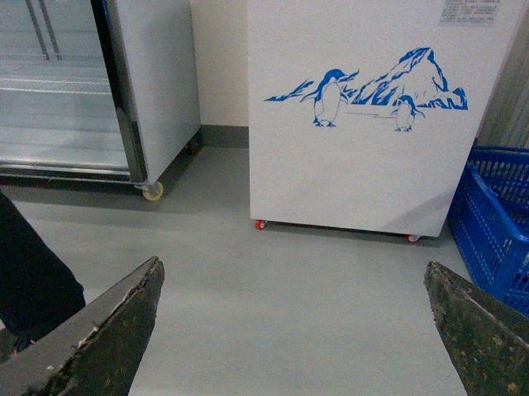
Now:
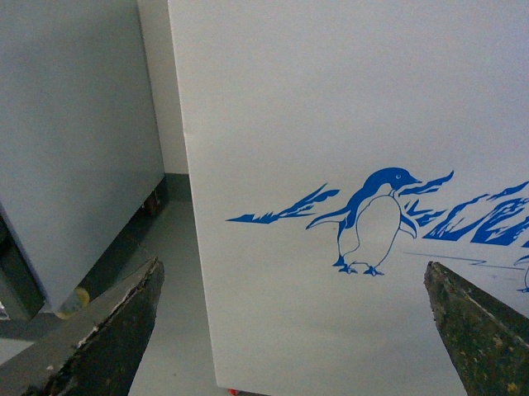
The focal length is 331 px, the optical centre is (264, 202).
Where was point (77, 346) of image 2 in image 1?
on the gripper
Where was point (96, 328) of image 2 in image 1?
on the gripper
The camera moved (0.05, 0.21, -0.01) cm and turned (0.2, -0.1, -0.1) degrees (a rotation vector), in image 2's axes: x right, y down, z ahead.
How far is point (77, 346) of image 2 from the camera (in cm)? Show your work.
In image 1: it moves with the camera, so can't triangulate
Depth: about 6.3 cm
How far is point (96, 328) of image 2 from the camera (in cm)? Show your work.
In image 1: it moves with the camera, so can't triangulate
Depth: about 6.8 cm
